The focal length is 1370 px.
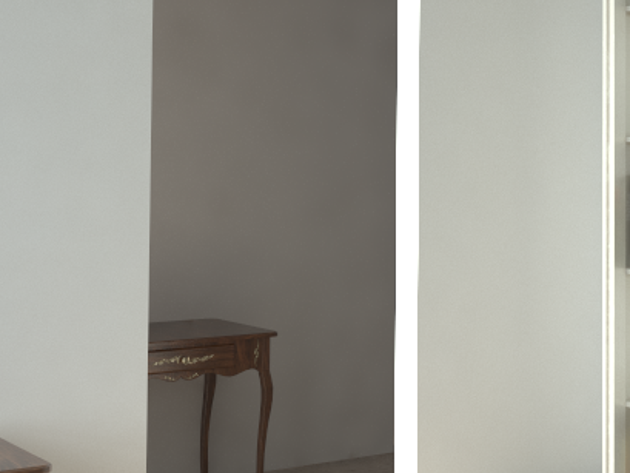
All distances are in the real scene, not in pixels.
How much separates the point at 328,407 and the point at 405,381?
5.72ft

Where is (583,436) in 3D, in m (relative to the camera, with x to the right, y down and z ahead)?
(0.92, 0.68, 4.69)

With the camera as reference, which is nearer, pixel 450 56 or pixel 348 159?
pixel 450 56

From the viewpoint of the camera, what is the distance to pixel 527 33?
14.7 feet

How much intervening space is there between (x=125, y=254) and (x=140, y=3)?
2.25 feet

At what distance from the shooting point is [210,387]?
18.7 feet

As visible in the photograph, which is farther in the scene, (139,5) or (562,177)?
(562,177)

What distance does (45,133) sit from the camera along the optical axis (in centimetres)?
366

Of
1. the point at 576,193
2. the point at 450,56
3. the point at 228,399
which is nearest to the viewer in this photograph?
the point at 450,56

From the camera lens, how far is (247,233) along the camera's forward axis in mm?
5821

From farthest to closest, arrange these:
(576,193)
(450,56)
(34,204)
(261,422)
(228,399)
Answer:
(228,399) > (261,422) > (576,193) > (450,56) > (34,204)

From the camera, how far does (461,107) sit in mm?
4353

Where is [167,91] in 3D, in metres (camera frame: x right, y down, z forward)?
(-0.60, -0.59, 5.60)

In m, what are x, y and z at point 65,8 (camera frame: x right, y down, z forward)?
(-0.66, -0.61, 3.66)

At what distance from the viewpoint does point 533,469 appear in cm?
458

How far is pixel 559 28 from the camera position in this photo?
14.9 feet

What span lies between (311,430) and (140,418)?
2.27 meters

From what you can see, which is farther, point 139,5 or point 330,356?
point 330,356

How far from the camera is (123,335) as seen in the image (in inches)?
150

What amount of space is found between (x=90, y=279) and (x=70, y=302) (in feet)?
0.26

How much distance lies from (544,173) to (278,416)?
6.35 feet

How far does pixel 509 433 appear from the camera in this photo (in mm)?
4519

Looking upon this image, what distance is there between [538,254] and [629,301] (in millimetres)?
418
